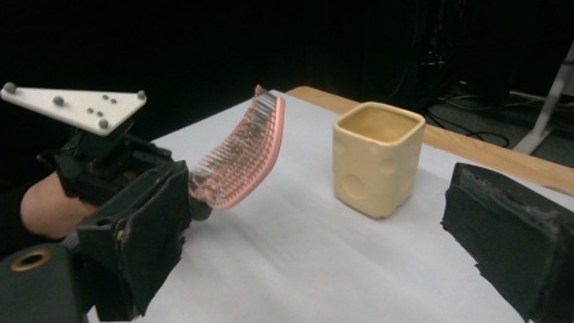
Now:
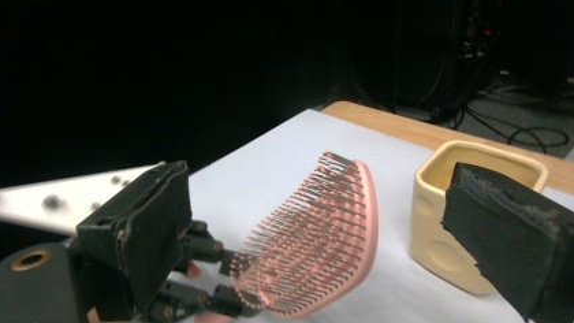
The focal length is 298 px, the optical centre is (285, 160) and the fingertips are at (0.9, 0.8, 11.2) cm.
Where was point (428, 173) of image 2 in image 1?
[346, 123]
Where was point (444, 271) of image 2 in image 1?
[354, 201]
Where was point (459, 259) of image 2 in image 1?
[362, 187]
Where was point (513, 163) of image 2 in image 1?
[406, 119]
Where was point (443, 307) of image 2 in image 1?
[352, 227]
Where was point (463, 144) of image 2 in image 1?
[376, 105]
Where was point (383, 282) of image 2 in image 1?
[309, 213]
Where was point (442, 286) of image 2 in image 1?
[354, 215]
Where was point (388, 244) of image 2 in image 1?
[321, 190]
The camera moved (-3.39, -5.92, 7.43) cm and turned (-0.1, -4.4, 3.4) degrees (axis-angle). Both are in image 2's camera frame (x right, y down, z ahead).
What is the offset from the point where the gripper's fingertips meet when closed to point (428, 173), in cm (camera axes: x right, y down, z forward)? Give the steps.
Same point in image 1: (346, 123)
Lens distortion: small
Corrected for the turn = (346, 123) rotated by (0.1, 4.4, -3.4) degrees = (368, 117)
Shift in x = 368 - 428 = -60 px
Pixels from centre = 368 - 285 = 83 px
Depth = (focal length * move right - pixels from centre * move ahead) / shift = (298 * (-3.39) - 83 * 7.43) / (-60) = (-1010.22 - 616.69) / (-60) = -1626.91 / (-60) = 27.1 cm
Right of the camera = (x - centre x) * depth / focal length = (428 - 285) * 27.1 / 298 = 13.0 cm
Down from the camera = (y - centre y) * depth / focal length = (173 - 160) * 27.1 / 298 = 1.2 cm
Offset = (right, down, depth) - fingertips = (13.0, 1.2, 27.1) - (0.9, 0.8, 11.2) = (12.1, 0.4, 15.9) cm
Would the fingertips close on that exact spot? no
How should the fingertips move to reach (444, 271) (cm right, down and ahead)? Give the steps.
Same point in image 1: (354, 201)
Lens distortion: small
Corrected for the turn = (354, 201) rotated by (0.1, 4.4, -3.4) degrees = (381, 196)
Shift in y = 196 - 271 = -75 px
Pixels from centre = 196 - 160 = 36 px
Depth = (focal length * move down - pixels from centre * move ahead) / shift = (298 * (-5.92) - 36 * 7.43) / (-75) = (-1764.16 - 267.48) / (-75) = -2031.64 / (-75) = 27.1 cm
Right of the camera: about 14.6 cm
Down from the camera: about 10.2 cm
Offset = (right, down, depth) - fingertips = (14.6, 10.2, 27.1) - (0.9, 0.8, 11.2) = (13.7, 9.4, 15.9) cm
Would the fingertips close on that exact spot? no
